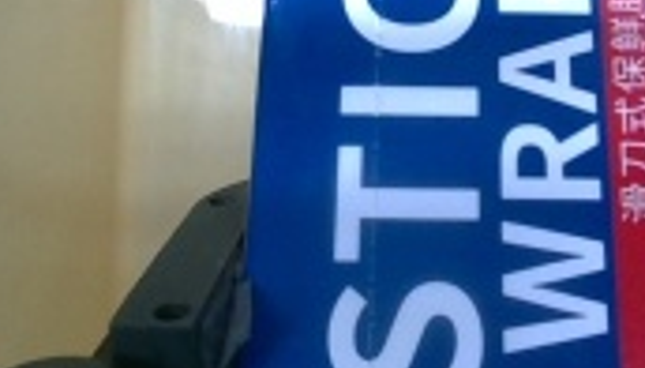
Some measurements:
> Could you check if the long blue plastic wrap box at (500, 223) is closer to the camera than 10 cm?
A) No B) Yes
B) Yes
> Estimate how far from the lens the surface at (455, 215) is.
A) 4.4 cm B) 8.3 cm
B) 8.3 cm
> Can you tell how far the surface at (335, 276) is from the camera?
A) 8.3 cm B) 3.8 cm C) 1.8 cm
A) 8.3 cm
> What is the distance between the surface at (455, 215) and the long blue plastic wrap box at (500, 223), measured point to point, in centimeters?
0.5 cm
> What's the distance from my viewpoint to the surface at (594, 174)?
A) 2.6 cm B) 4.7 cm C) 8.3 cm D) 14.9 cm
C) 8.3 cm
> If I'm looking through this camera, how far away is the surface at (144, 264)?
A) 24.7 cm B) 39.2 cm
A) 24.7 cm
